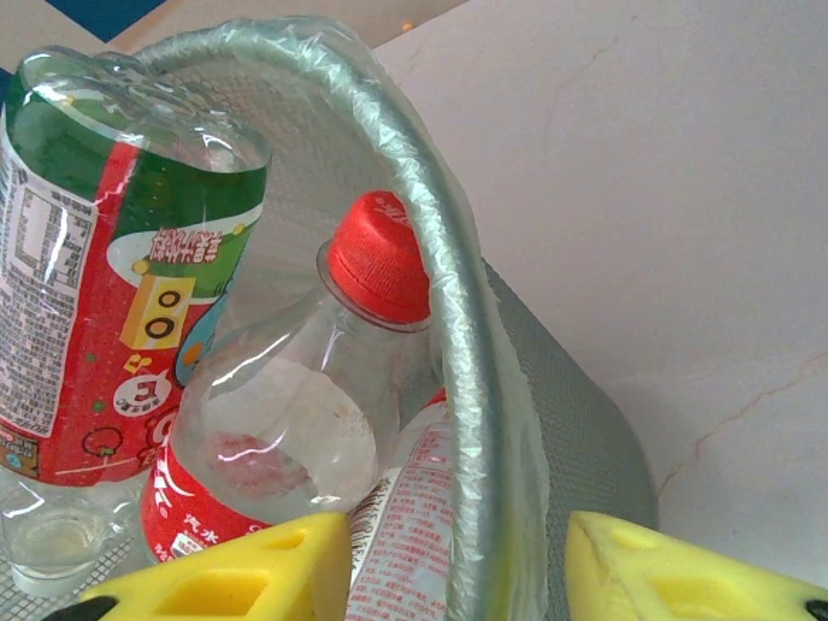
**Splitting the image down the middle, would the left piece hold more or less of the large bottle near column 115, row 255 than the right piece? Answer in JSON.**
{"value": "more"}

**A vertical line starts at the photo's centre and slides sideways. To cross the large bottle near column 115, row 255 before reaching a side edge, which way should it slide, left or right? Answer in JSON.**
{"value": "left"}

